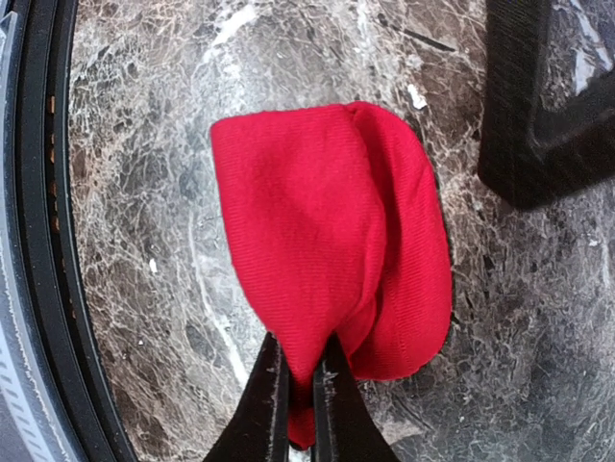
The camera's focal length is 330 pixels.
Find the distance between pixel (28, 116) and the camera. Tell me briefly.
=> Roughly 12.0 centimeters from the viewpoint.
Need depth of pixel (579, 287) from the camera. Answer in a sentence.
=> The depth is 8.4 centimeters.
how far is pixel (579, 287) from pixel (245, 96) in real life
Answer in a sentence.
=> They're about 13.1 centimeters apart.
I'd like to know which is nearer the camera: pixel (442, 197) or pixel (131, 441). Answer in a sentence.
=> Pixel (442, 197) is nearer the lens.
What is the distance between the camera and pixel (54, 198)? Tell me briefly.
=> 12.2 centimeters or so.
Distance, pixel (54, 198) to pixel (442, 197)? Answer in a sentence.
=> I get 15.8 centimeters.
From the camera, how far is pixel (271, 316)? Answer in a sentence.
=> I'd estimate 7.2 centimeters.
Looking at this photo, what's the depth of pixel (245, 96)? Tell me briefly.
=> About 9.9 centimeters.
